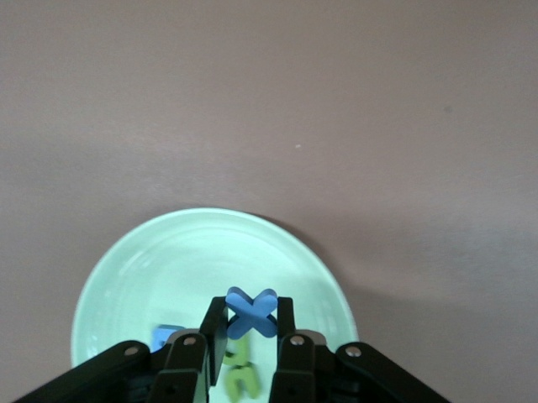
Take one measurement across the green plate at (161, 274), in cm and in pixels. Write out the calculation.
Physical span: about 17.4 cm
Edge pixels: (83, 290), (331, 275)
Span in the image = sqrt((331 - 83)^2 + (290 - 275)^2) = 248 px
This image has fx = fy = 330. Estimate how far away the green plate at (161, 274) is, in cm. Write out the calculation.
Distance from the camera = focal length * physical span / span in the image = 330 * 17.4 / 248 = 23.2 cm
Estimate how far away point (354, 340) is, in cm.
21.0
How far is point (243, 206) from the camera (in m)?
0.25
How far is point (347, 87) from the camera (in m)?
0.24
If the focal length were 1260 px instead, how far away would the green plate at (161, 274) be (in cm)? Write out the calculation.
Distance from the camera = focal length * physical span / span in the image = 1260 * 17.4 / 248 = 88.4 cm
